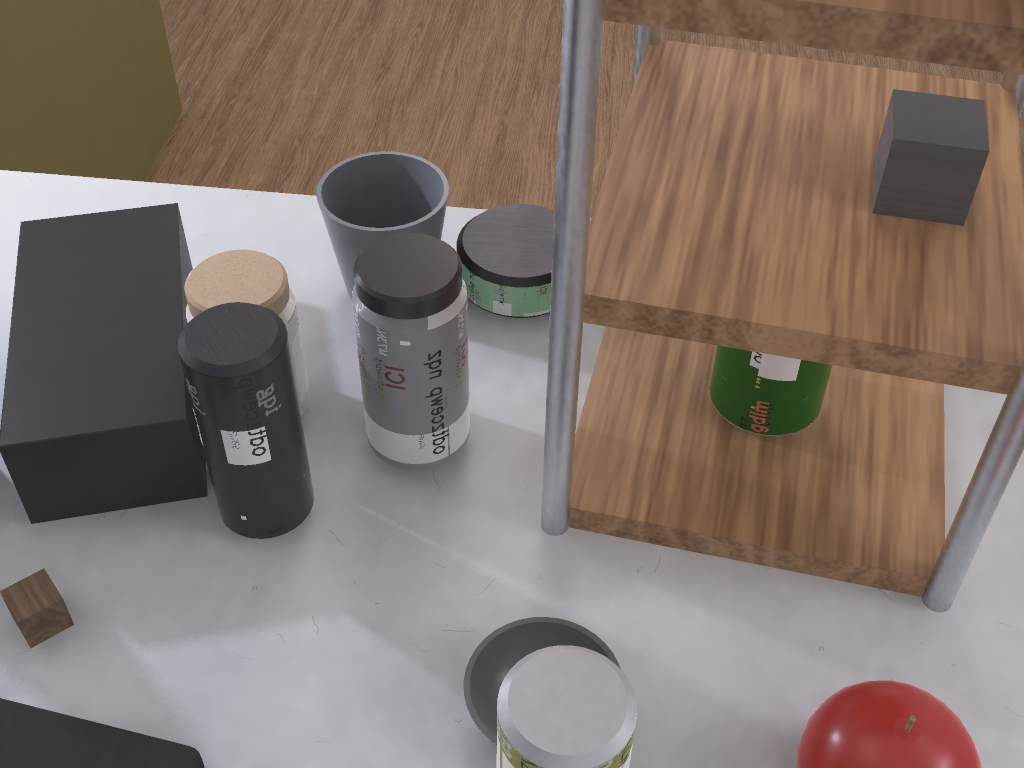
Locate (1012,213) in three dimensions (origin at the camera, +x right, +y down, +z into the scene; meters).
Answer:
(0.248, -0.085, 0.610)

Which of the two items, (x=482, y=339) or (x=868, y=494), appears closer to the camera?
(x=868, y=494)

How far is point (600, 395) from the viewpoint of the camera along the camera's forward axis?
0.735 m

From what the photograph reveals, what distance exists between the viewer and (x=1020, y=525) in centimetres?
69.2

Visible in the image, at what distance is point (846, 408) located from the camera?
0.730 metres

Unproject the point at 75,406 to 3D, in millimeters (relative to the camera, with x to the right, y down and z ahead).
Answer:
(-234, 12, 659)

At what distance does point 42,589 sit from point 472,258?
1.084ft

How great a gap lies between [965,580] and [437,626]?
0.286 m

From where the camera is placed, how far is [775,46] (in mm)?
2500

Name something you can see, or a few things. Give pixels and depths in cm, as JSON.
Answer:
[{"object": "can", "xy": [509, 260], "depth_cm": 79.6}, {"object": "cup", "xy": [379, 202], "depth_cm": 82.1}]

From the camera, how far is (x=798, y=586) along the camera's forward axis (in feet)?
2.170

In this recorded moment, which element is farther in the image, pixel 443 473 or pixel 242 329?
pixel 443 473

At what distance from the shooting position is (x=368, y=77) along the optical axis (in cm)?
240.2

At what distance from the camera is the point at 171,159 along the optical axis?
220.4 centimetres

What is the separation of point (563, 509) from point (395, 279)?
15.5 cm

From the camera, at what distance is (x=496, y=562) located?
670 mm

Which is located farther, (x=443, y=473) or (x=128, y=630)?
(x=443, y=473)

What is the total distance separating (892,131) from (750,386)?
0.545ft
